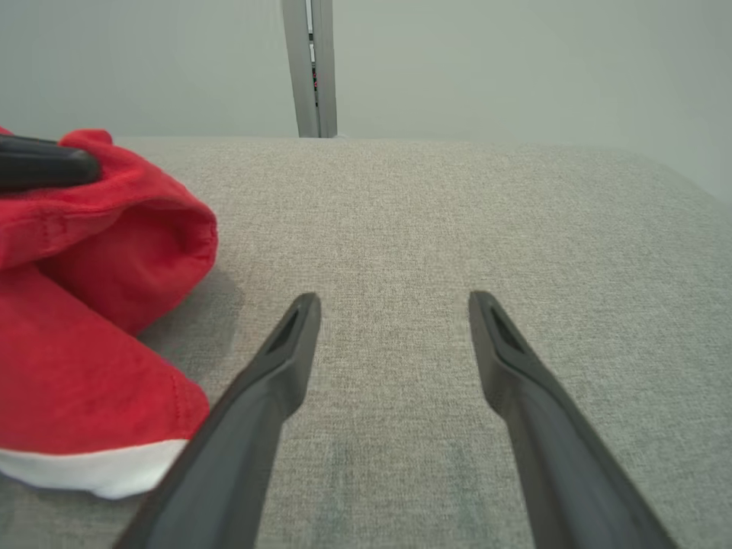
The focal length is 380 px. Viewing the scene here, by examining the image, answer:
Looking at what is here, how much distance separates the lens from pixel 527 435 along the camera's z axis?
70 mm

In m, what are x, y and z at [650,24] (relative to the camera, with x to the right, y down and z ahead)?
(0.405, -0.358, 0.500)

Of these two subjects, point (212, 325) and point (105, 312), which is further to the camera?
point (212, 325)

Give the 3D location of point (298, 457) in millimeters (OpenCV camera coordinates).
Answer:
(-24, 67, 138)

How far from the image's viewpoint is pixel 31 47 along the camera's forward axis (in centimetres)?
50.5

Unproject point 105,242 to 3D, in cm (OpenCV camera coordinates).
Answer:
(-9.3, -1.1, 13.6)

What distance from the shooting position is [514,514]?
128mm

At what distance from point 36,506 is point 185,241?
0.352 ft

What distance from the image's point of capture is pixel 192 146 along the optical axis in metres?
0.321

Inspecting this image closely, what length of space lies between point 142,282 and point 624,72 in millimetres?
697

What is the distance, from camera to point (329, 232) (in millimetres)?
228

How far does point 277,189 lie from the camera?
0.867 ft

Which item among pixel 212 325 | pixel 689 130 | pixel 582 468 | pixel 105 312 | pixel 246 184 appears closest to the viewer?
pixel 582 468

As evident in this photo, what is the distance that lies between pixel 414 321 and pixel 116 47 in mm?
599

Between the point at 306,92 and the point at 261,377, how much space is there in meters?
0.579

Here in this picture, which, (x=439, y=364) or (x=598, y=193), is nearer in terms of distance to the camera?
(x=439, y=364)

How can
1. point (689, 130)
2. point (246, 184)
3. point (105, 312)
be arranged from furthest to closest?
point (689, 130) → point (246, 184) → point (105, 312)

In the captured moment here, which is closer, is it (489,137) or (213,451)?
(213,451)

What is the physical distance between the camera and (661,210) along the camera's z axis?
272 mm

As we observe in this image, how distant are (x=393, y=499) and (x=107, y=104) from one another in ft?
2.205

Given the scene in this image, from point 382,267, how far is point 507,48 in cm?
49.6

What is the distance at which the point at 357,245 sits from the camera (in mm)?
220

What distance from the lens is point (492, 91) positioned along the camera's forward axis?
0.568 metres
